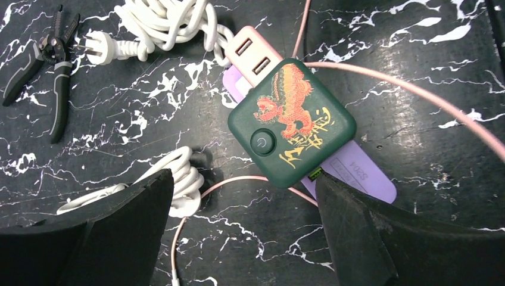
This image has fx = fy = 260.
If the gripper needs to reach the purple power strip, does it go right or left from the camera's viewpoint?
right
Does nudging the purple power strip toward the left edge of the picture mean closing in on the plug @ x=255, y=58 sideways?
yes
